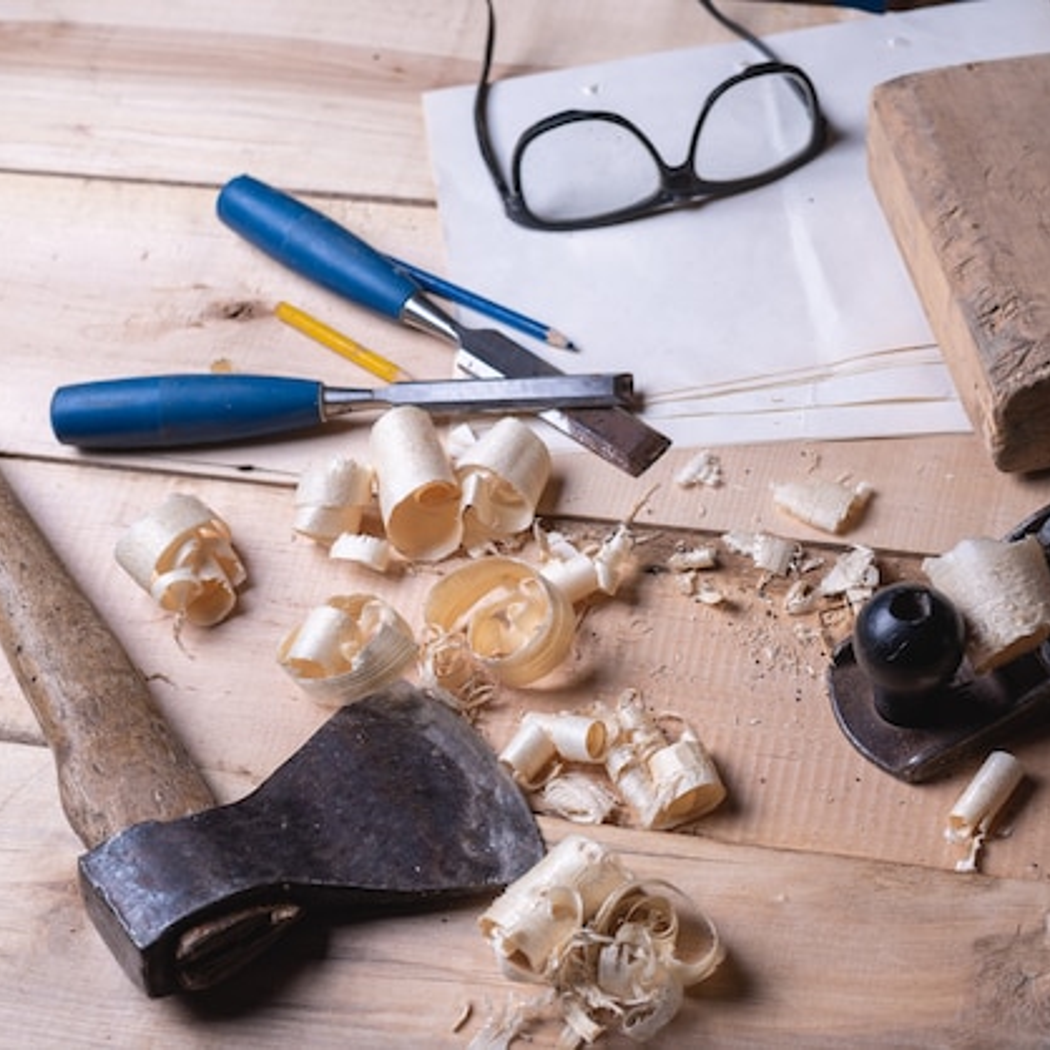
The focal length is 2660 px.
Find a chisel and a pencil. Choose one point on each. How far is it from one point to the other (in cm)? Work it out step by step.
Chisel: pixel (290, 405), depth ≈ 105.5 cm
Pencil: pixel (483, 305), depth ≈ 110.3 cm
Offset across the image ≈ 8.4 cm
Depth offset = 110.3 − 105.5 = 4.8 cm
Total distance = √(offset across the image² + depth offset²) = √(8.4² + 4.8²) = 9.7 cm
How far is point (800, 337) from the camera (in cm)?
109.6
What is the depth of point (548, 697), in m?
0.993
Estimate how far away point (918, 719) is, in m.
0.966
